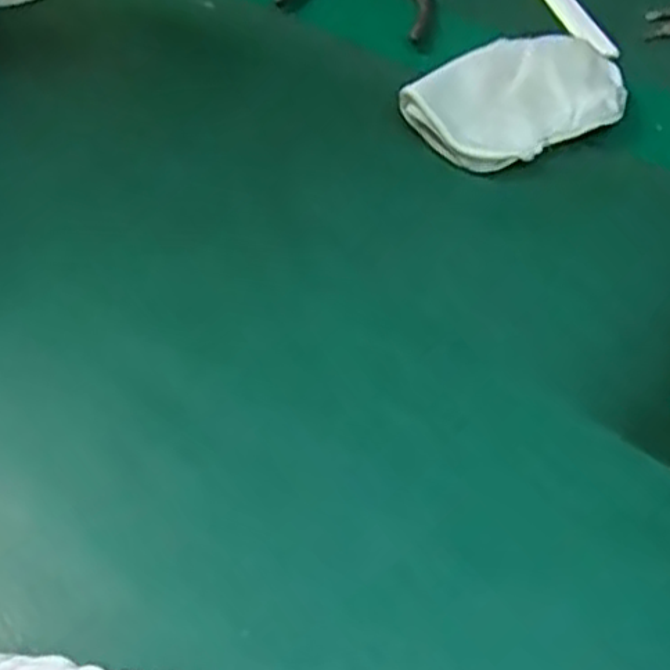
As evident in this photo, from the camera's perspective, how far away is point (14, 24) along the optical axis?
59.8cm

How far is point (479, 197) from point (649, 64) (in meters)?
0.181

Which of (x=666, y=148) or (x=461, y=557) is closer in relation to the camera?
(x=461, y=557)

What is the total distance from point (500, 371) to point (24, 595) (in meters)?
0.241

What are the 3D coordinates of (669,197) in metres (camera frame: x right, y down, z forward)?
(0.189, -0.078, 0.503)

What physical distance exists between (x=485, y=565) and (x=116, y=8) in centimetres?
47.6

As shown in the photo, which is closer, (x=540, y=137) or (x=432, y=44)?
(x=540, y=137)

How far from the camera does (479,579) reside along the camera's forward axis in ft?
1.210

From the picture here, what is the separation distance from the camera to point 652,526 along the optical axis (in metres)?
0.384

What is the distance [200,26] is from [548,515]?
40.3 centimetres

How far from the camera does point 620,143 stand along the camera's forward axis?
0.533m

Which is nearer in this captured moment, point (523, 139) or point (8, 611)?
point (8, 611)

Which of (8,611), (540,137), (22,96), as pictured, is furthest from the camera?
(22,96)

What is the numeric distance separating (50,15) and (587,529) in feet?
1.663

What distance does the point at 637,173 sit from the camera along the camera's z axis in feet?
1.700

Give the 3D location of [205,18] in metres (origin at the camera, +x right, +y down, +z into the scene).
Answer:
(-0.090, -0.219, 0.605)

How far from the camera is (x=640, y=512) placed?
0.388m

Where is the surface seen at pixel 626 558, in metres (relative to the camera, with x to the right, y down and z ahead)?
(0.124, 0.095, 0.375)

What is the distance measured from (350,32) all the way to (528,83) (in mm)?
136

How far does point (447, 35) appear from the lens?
1.989 ft

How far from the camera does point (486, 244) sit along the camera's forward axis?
19.14 inches

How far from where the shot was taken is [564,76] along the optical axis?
54.1 centimetres

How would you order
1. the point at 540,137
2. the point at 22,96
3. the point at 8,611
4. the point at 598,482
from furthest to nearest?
the point at 22,96, the point at 540,137, the point at 598,482, the point at 8,611
